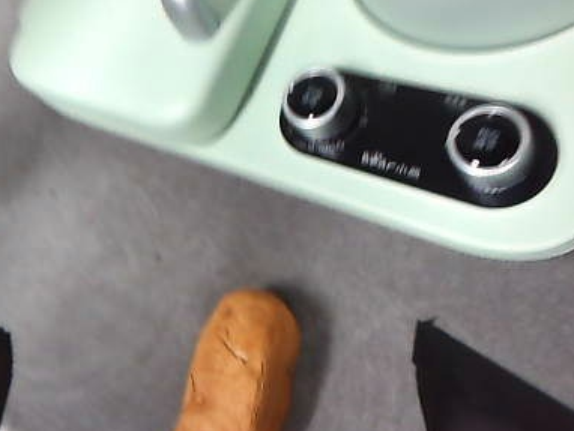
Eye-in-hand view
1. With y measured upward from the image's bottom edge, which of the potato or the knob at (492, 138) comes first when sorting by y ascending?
the potato
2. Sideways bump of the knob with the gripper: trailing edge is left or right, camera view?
left
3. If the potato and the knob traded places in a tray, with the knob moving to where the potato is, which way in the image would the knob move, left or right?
left
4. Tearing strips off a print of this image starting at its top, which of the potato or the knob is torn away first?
the knob
